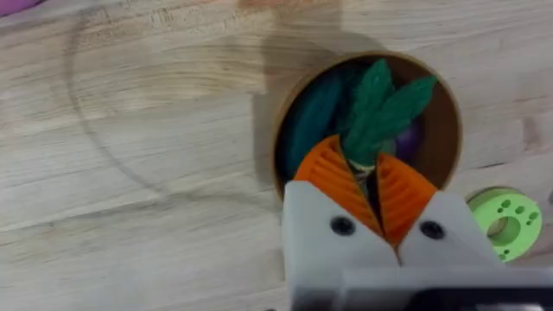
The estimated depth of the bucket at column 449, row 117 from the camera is 24.0 cm.
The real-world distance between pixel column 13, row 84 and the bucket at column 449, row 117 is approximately 38.6 cm.
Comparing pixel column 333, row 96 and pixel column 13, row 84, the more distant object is pixel column 13, row 84.
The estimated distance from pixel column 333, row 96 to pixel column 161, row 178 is 19.7 cm.
